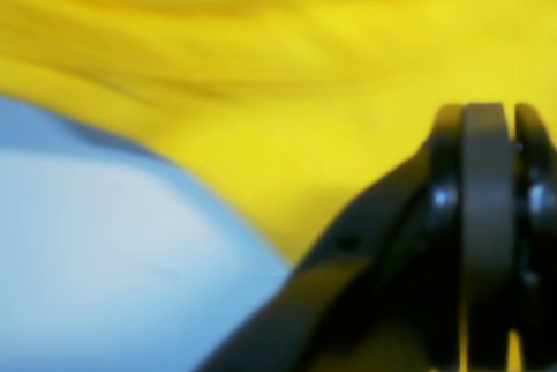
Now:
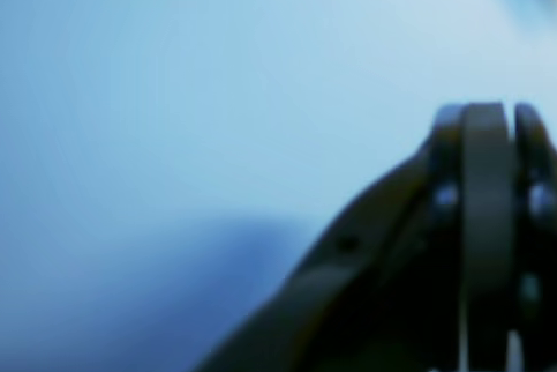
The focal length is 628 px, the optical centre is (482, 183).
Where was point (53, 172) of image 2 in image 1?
out of view
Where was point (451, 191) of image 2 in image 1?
on the gripper
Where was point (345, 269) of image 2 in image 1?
on the gripper
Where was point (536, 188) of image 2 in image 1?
on the gripper
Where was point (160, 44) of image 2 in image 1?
out of view
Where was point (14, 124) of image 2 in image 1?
out of view
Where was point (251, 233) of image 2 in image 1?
out of view
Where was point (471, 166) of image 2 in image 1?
on the gripper
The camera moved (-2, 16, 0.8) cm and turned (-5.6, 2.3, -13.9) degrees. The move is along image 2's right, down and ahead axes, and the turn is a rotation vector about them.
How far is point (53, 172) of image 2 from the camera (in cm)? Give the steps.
In image 1: out of view, so can't triangulate
Depth ≈ 19.7 cm
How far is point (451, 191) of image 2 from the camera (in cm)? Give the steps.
In image 1: it moves with the camera, so can't triangulate
Depth ≈ 9.7 cm
